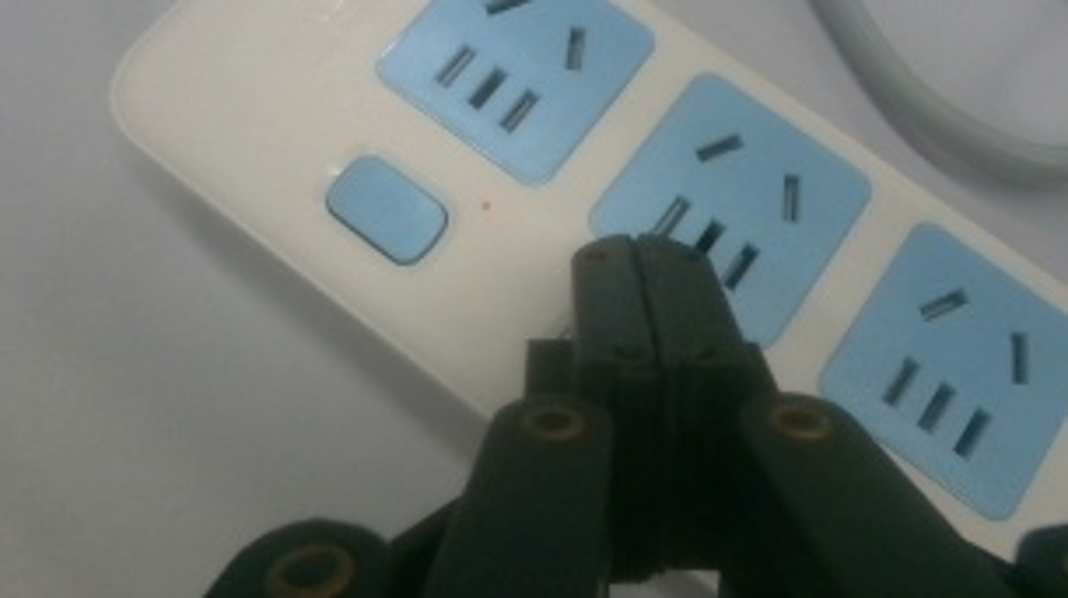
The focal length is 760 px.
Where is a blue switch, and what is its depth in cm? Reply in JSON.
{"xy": [390, 211], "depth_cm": 11.7}
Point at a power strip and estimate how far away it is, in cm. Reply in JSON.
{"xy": [355, 75], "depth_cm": 12.2}
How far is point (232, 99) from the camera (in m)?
0.120
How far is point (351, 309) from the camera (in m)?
0.114
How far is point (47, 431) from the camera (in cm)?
13.3
